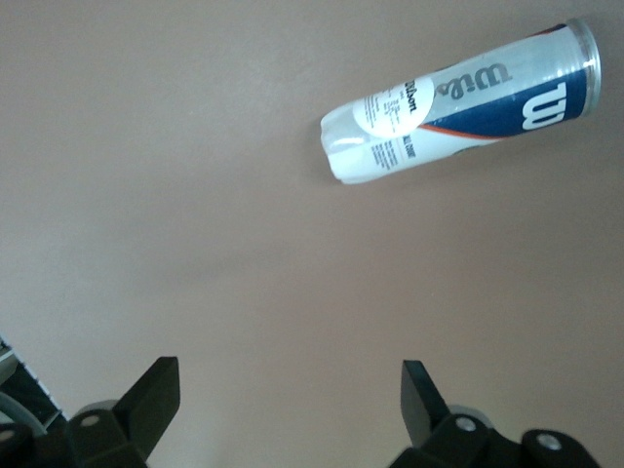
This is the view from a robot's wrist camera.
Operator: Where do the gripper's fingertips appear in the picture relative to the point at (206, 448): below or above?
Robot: above
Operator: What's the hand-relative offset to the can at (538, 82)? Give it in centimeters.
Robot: right by 17.8 cm, then up by 16.8 cm, then forward by 13.2 cm
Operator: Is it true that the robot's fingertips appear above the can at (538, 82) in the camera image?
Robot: no
